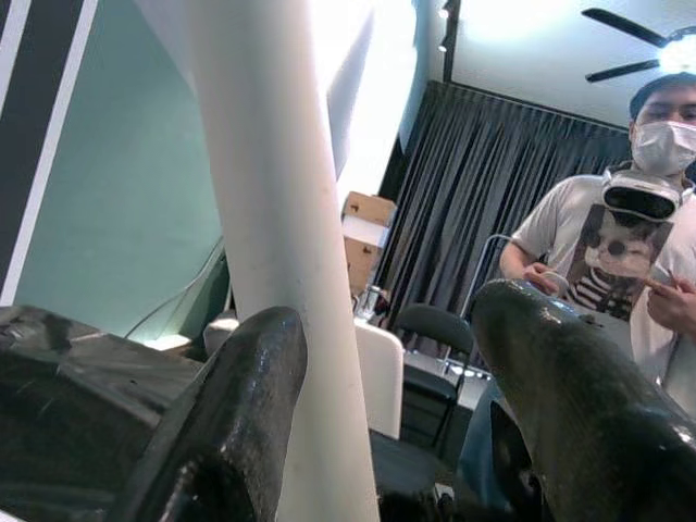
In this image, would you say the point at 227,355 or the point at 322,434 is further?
the point at 322,434

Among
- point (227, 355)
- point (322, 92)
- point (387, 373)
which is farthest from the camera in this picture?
point (387, 373)

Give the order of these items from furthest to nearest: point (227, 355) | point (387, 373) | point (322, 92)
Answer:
point (387, 373), point (322, 92), point (227, 355)

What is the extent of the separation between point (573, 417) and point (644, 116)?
1.16 metres

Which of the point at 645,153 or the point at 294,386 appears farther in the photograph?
the point at 645,153

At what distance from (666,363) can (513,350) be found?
3.566 ft

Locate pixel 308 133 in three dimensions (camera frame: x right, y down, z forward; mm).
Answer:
(-10, -29, 99)

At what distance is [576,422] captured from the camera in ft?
0.21

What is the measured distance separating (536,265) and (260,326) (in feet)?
3.27

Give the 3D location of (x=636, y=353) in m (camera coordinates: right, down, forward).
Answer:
(0.610, 0.199, 0.946)

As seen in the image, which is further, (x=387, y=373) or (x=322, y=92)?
(x=387, y=373)

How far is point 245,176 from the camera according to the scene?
0.10 meters

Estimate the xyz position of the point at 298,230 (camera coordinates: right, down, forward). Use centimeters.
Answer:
(-1.2, -0.7, 10.3)

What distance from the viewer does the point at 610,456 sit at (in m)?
0.06

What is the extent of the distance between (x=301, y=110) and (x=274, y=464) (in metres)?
0.07

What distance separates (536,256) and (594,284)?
0.641 feet

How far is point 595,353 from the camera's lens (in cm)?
6.8

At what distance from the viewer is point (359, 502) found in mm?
111

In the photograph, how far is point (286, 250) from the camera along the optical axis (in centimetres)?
10.3

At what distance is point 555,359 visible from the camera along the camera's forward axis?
0.07m

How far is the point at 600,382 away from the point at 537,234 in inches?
41.78

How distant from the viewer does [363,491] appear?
11.3 cm

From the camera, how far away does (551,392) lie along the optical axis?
7.1cm
